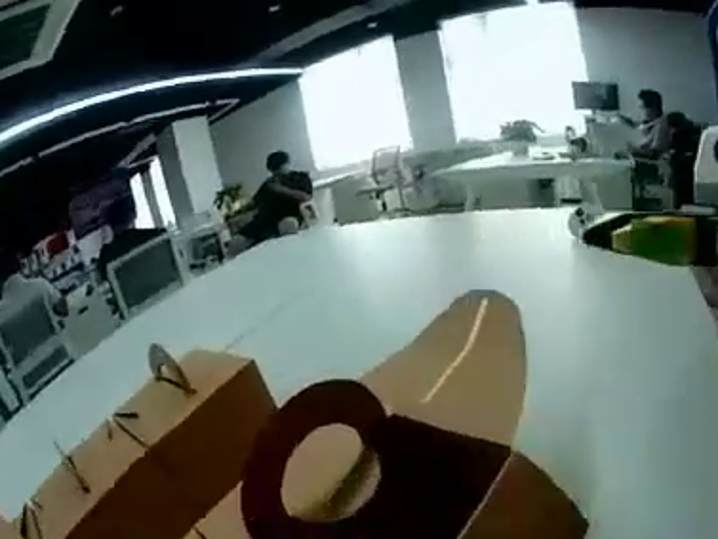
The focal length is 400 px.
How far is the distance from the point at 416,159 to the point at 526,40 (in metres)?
1.81

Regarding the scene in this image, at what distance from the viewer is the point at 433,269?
23.47 inches

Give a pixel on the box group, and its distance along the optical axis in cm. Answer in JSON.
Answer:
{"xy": [115, 498], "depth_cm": 17.1}

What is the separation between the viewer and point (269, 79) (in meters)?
4.88

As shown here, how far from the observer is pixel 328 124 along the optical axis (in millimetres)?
4926

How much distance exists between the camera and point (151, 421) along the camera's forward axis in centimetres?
22.3

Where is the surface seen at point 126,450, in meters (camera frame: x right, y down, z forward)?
(-0.149, 0.096, 0.199)

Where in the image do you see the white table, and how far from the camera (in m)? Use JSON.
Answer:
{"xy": [610, 393], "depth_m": 0.243}

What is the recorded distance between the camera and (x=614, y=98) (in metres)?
3.18

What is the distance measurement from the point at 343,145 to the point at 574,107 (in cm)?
270.6

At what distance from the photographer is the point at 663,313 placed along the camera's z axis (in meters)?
0.32

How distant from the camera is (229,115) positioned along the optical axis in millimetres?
5617

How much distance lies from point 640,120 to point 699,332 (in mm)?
3582

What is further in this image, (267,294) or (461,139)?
(461,139)

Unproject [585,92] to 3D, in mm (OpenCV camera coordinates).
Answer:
(2060, -1915, 3277)

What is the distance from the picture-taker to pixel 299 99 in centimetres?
498.1

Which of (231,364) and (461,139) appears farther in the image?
(461,139)

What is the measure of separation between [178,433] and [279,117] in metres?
5.57

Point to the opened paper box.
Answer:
[458, 505]

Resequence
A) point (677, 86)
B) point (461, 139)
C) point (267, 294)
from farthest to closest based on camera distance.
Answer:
point (461, 139)
point (677, 86)
point (267, 294)
